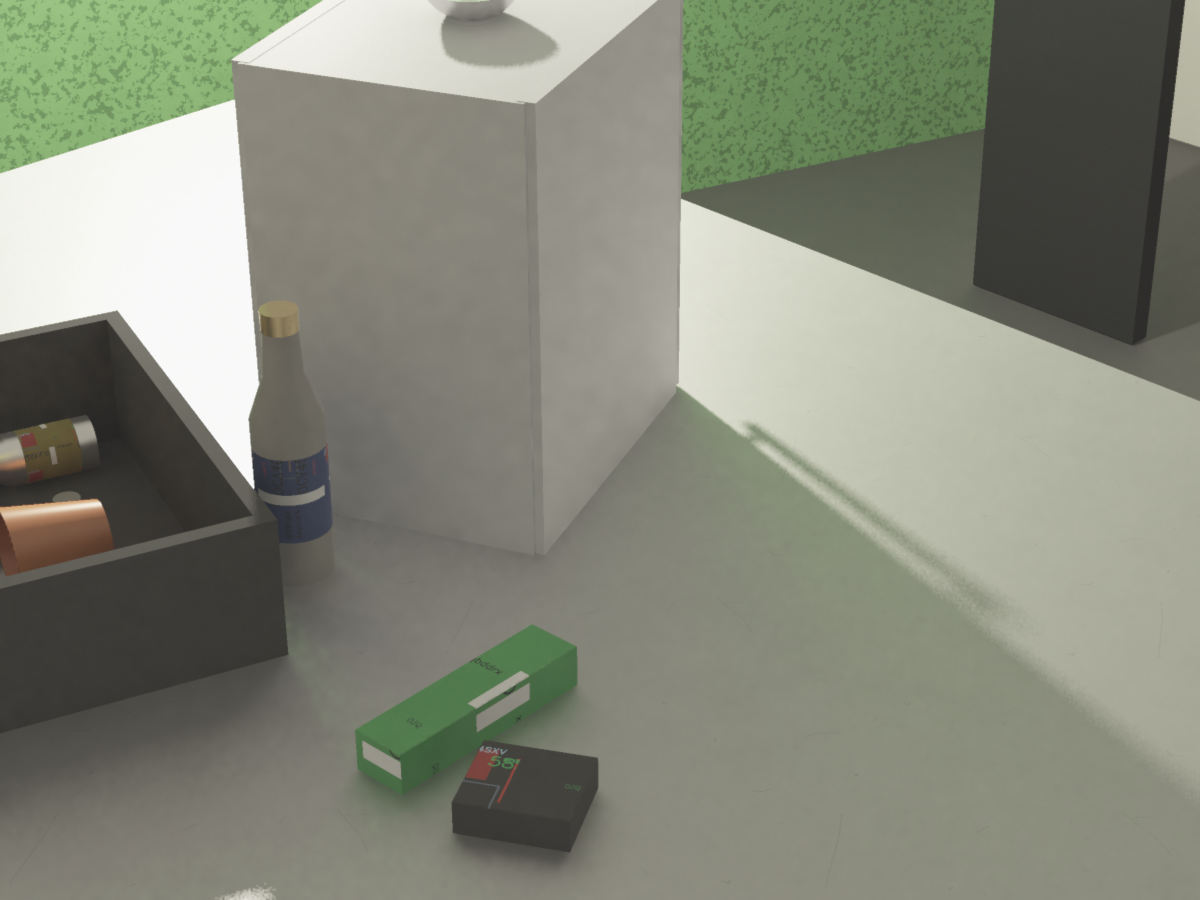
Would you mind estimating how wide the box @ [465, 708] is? 0.06 m.
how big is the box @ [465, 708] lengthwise 0.19 m.
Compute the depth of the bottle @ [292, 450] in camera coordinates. 1.86 m.
